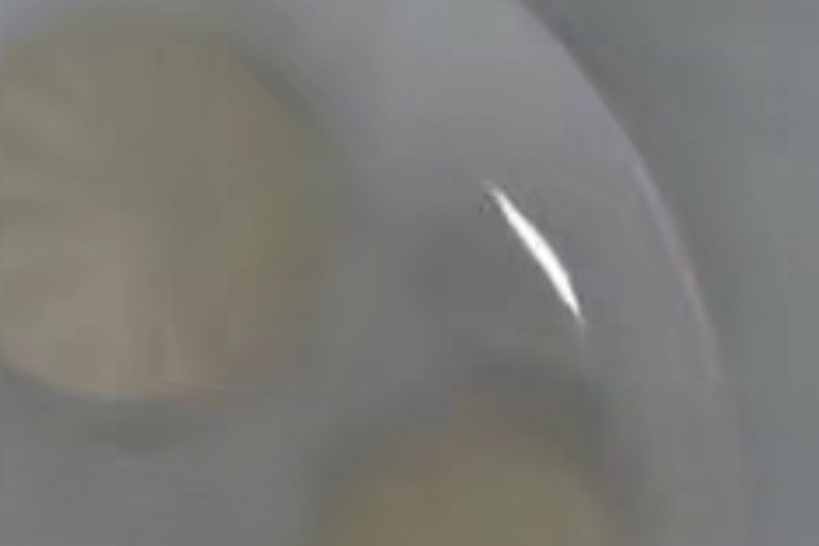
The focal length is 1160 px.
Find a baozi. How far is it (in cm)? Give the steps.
Position in the image: (131, 208)
Edge pixels: (134, 22), (134, 397)
Size in pixels = 397 − 22 = 375 px
Actual size ≈ 8.1 cm
Distance = focal length × actual size / size in pixels = 1160 × 8.1 / 375 = 25.1 cm
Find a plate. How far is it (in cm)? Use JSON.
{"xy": [628, 271], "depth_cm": 27.6}
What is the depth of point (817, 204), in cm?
32.3
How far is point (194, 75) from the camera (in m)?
0.253
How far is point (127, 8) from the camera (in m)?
0.245
